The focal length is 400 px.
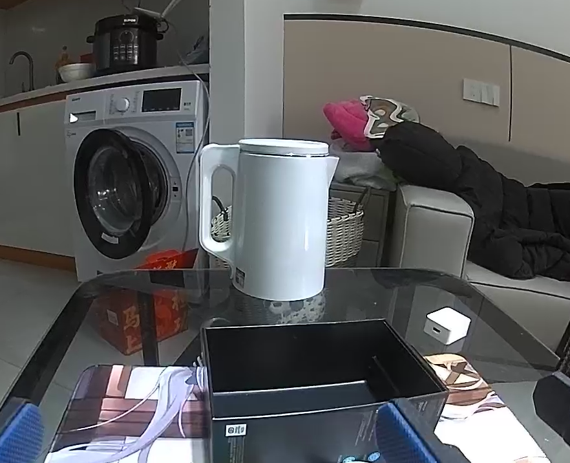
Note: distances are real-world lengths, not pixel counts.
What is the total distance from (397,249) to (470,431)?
0.83 m

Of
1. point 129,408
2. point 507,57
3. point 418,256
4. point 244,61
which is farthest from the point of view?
point 507,57

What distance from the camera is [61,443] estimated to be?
251 mm

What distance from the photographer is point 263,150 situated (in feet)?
1.75

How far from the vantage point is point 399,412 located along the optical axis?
0.323 feet

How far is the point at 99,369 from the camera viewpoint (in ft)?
1.18

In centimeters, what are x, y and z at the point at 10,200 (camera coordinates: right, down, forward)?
(-140.7, -20.7, 171.4)

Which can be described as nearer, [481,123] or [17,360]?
[17,360]

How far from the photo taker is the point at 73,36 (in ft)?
6.28

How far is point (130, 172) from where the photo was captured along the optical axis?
1374mm

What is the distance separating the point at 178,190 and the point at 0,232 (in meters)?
1.27

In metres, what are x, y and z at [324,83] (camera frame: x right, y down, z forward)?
(0.197, -0.667, 1.703)

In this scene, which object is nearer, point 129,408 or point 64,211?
point 129,408

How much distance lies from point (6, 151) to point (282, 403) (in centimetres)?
200.4

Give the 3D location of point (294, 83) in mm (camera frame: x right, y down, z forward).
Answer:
(63, -678, 1736)

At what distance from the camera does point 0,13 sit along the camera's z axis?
1.94 metres

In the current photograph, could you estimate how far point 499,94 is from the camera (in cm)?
151.9

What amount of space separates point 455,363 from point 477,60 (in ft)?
5.17

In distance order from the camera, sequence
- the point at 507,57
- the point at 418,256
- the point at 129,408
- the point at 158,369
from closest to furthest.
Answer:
the point at 129,408, the point at 158,369, the point at 418,256, the point at 507,57

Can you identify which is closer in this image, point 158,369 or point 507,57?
point 158,369

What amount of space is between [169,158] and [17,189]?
3.314 feet

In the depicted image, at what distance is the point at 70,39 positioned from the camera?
1.92 meters

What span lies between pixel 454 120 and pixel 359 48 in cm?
51.2
